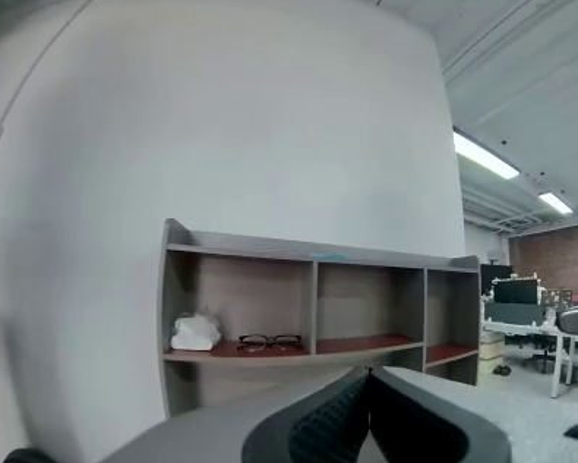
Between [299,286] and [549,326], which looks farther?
[549,326]

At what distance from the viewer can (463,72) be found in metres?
1.210

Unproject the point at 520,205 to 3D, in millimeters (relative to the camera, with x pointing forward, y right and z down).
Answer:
(2645, 4130, -662)

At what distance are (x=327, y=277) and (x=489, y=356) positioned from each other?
296.3 centimetres

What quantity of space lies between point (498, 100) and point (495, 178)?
153.7 cm

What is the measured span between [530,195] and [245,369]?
4.497m

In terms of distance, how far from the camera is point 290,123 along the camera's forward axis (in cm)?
68.6

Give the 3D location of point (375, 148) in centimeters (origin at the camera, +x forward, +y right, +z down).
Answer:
(71.2, 28.1, -29.5)

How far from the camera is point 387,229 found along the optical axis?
2.148 ft

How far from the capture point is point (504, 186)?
2.354 m

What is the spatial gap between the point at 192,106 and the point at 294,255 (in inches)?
22.12

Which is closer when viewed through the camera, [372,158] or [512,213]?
[372,158]

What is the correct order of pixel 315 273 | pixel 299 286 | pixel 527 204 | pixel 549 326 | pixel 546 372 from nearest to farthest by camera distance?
pixel 315 273
pixel 299 286
pixel 549 326
pixel 546 372
pixel 527 204

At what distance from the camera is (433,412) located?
4.4 centimetres

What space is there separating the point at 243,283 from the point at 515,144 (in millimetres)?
3009

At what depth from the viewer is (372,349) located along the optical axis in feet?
1.443

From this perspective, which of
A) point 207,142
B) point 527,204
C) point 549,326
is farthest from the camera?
point 527,204

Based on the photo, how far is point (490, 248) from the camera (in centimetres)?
343.2

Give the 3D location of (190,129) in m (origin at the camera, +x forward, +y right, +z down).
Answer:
(0.643, -0.292, -0.291)

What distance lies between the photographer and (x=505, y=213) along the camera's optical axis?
2.832 meters

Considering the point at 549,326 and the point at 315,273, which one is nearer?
the point at 315,273

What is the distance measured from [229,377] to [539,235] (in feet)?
19.581

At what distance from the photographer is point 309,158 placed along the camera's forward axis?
0.669m
